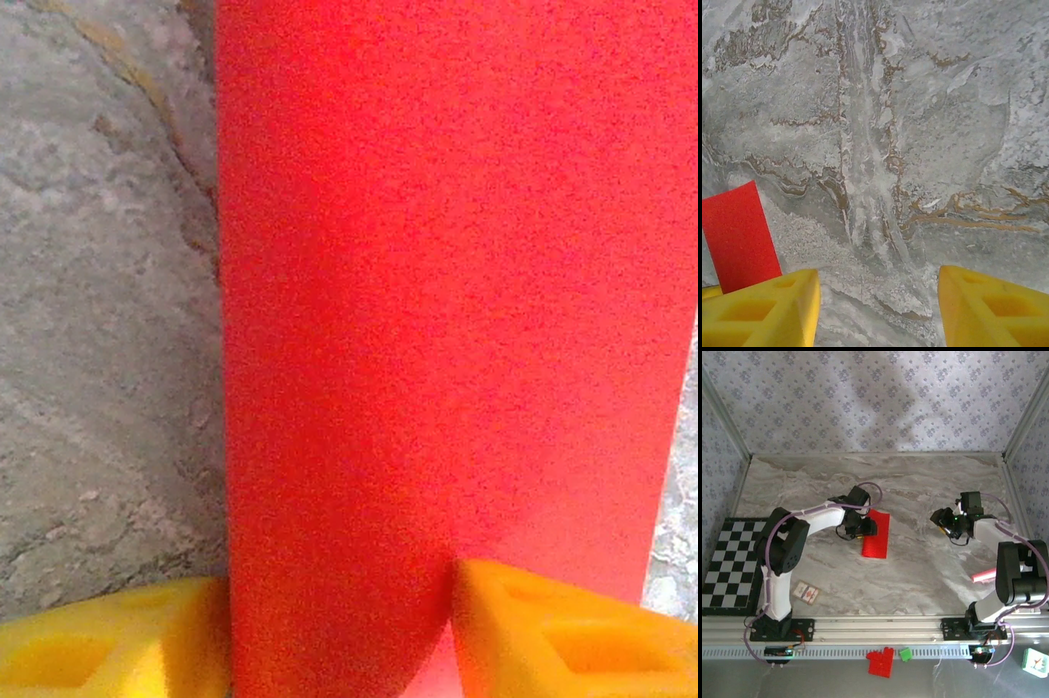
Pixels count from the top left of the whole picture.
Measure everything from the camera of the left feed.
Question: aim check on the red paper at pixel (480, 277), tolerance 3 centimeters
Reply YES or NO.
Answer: NO

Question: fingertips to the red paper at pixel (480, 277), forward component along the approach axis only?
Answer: 10 millimeters

